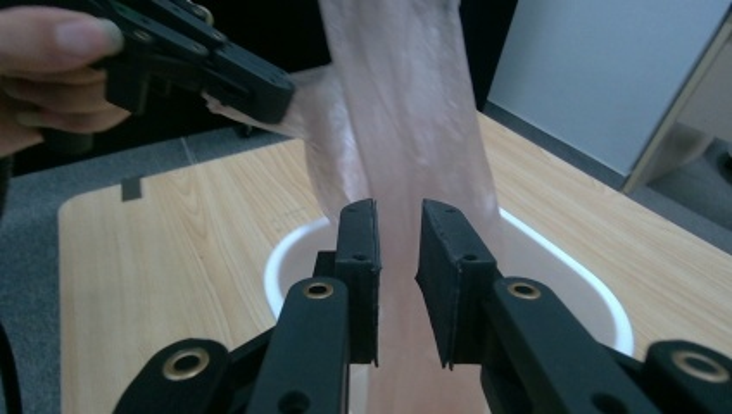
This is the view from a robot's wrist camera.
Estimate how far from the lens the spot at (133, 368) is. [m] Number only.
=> 0.282
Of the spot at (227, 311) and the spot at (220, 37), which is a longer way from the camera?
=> spot at (227, 311)
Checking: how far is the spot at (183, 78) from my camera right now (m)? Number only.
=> 0.176
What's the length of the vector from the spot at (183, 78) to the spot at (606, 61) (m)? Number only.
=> 1.574
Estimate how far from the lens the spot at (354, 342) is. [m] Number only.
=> 0.077
